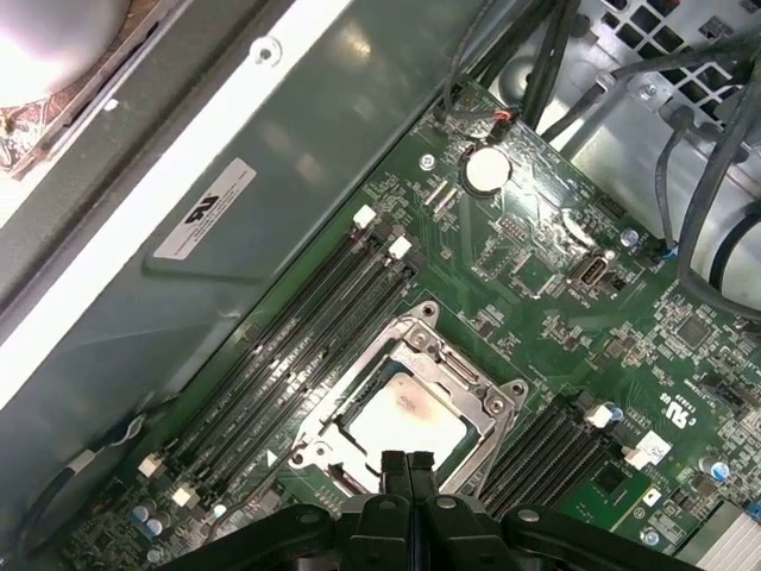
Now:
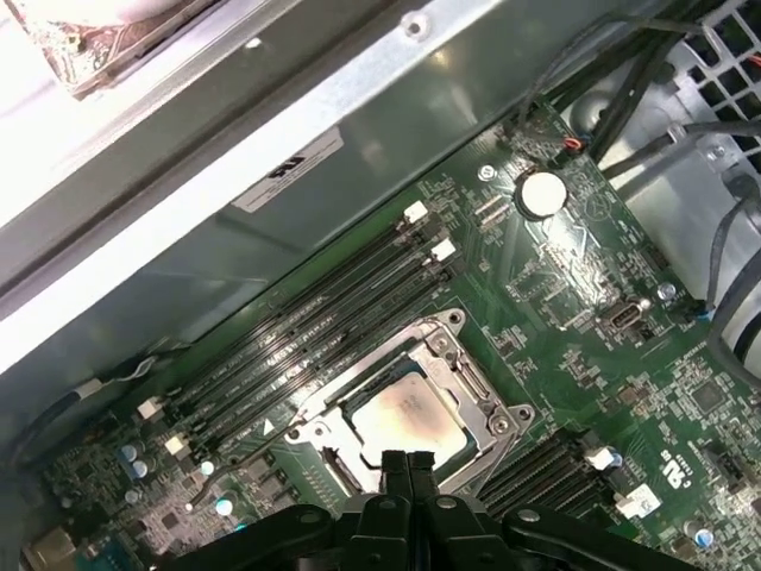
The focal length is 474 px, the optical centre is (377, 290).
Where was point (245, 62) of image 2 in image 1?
[108, 125]
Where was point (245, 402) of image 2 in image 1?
[243, 438]
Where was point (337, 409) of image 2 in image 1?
[333, 426]
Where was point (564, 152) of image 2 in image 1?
[497, 125]
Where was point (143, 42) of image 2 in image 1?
[68, 110]
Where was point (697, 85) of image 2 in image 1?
[613, 30]
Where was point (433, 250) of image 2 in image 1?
[390, 249]
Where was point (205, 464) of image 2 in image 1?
[217, 508]
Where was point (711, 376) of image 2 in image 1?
[692, 311]
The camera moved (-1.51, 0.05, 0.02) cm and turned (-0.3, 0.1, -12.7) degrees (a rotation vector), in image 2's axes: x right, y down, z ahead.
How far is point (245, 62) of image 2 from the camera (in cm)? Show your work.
Match in image 1: (108, 125)
Lens distortion: small
Corrected for the turn = (108, 125) rotated by (0.3, -0.1, 12.7) degrees = (150, 67)
Disparity in x = 150 − 245 = -95 px
Pixels from centre = 150 − 377 = -227 px
Depth = (focal length × move right − pixels from centre × move ahead) ÷ disparity = (474 × (-1.51) − (-227) × 0.02) ÷ (-95) = (-715.74 − (-4.54)) ÷ (-95) = -711.2 ÷ (-95) = 7.5 cm
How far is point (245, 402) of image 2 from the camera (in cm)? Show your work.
Match in image 1: (243, 438)
Lens distortion: small
Corrected for the turn = (243, 438) rotated by (0.3, -0.1, 12.7) degrees = (213, 402)
Disparity in x = 213 − 245 = -32 px
Pixels from centre = 213 − 377 = -164 px
Depth = (focal length × move right − pixels from centre × move ahead) ÷ disparity = (474 × (-1.51) − (-164) × 0.02) ÷ (-32) = (-715.74 − (-3.28)) ÷ (-32) = -712.46 ÷ (-32) = 22.3 cm
